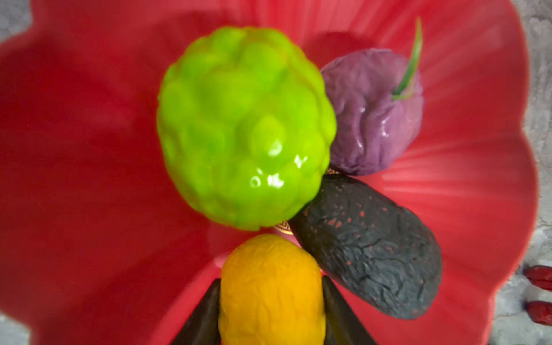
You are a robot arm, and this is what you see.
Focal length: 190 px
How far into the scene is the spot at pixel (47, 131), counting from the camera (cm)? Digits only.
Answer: 6.7
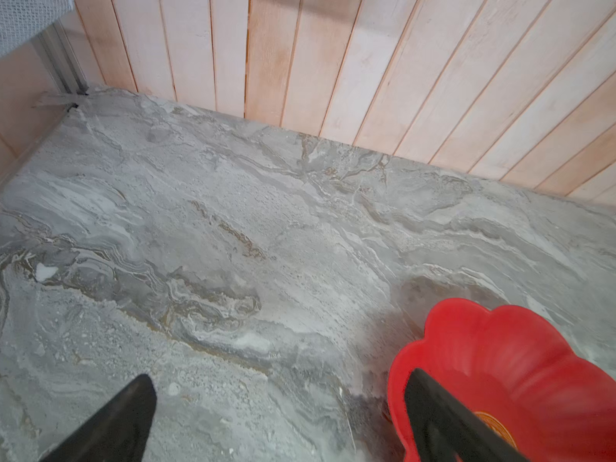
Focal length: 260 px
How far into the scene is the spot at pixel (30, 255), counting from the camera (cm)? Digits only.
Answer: 24.4
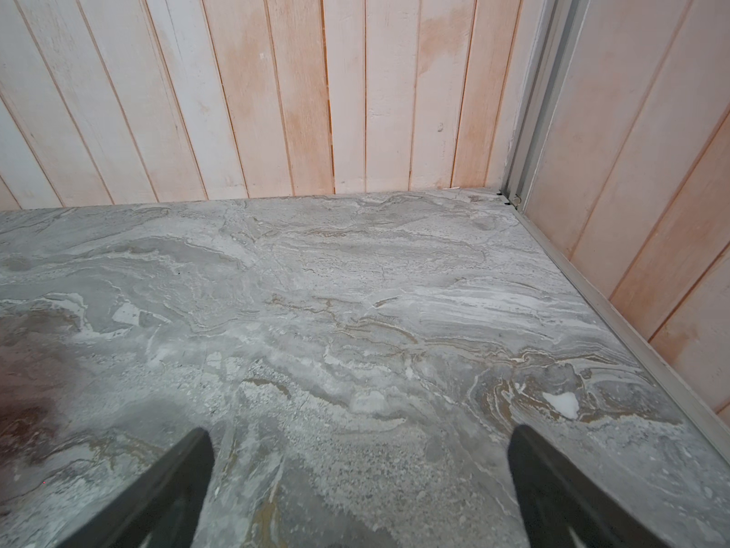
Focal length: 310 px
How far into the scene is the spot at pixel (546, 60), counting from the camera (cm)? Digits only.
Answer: 38.0
